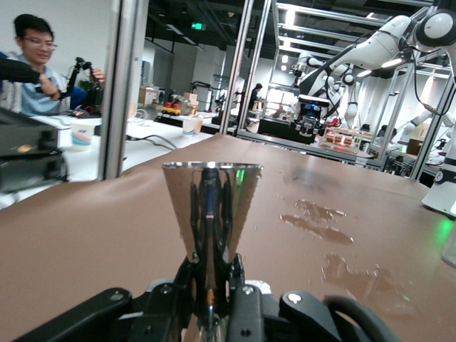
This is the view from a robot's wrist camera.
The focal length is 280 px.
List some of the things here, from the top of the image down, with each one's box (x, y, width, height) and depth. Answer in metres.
- black electronic box: [0, 108, 58, 49]; 0.502 m
- white paper cup: [182, 118, 21, 17]; 1.486 m
- white paper cup: [71, 120, 24, 31]; 0.847 m
- black electronic box: [0, 151, 68, 42]; 0.509 m
- water puddle: [295, 200, 53, 23]; 0.701 m
- water puddle: [280, 214, 73, 30]; 0.598 m
- water puddle: [322, 253, 96, 63]; 0.430 m

